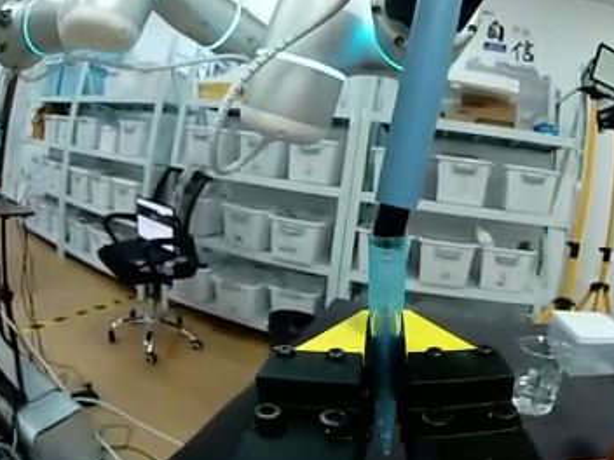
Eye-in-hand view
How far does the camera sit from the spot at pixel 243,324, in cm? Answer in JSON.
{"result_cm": 234.1}

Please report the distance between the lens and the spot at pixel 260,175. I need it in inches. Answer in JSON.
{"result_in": 81.4}

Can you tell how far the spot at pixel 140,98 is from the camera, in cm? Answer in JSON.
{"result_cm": 231.8}

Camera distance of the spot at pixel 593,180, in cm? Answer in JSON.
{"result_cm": 180.2}

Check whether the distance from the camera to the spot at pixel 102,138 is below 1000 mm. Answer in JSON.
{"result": false}

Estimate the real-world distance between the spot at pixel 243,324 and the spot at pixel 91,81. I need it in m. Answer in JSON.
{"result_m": 2.483}

